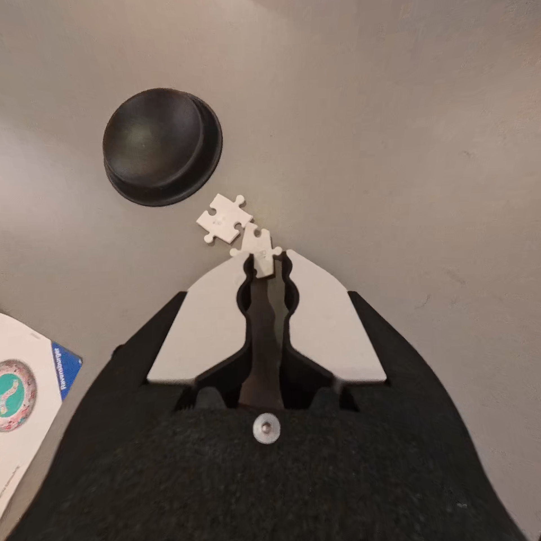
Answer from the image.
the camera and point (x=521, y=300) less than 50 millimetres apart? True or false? False
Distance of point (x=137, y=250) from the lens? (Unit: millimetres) About 158 millimetres from the camera.
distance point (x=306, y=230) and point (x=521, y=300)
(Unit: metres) roughly 0.13 metres
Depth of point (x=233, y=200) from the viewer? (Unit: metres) About 0.16 metres.
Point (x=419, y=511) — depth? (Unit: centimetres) The camera is 4 centimetres from point (x=419, y=511).
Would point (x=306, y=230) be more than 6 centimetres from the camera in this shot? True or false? True
